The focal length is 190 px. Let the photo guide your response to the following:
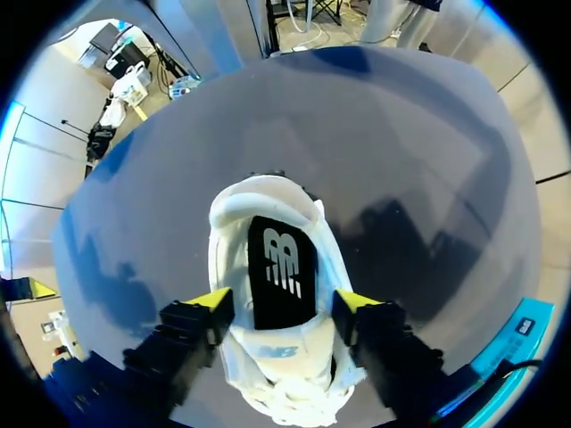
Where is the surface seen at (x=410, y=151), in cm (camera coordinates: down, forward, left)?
(-8.5, 18.7, -15.9)

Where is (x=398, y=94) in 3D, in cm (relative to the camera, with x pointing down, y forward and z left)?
(-18.1, 19.3, -16.7)

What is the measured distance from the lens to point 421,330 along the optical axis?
0.17 metres

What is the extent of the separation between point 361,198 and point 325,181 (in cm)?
4.4

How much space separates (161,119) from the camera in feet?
0.75

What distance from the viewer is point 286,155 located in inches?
7.93

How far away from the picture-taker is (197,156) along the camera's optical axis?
21.3 centimetres

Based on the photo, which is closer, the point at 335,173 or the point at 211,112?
the point at 335,173

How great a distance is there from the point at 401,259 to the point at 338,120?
178mm

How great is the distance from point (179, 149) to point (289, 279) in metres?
0.22

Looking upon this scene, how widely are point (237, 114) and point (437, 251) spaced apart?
0.31m

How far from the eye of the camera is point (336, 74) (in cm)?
20.4

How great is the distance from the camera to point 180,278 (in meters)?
0.20

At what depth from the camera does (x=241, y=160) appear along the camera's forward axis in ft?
0.68

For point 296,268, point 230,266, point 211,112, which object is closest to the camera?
point 230,266

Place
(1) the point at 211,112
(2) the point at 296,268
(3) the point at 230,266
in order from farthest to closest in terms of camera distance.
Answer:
(1) the point at 211,112 > (2) the point at 296,268 > (3) the point at 230,266

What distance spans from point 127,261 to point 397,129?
1.425ft

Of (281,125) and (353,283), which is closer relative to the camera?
(353,283)

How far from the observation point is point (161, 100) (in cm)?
117.0

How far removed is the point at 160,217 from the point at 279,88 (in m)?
0.23

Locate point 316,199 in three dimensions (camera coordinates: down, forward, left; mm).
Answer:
(-20, 194, -34)

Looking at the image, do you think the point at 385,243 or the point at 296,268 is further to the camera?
the point at 385,243

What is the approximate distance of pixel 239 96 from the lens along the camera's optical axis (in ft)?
0.70
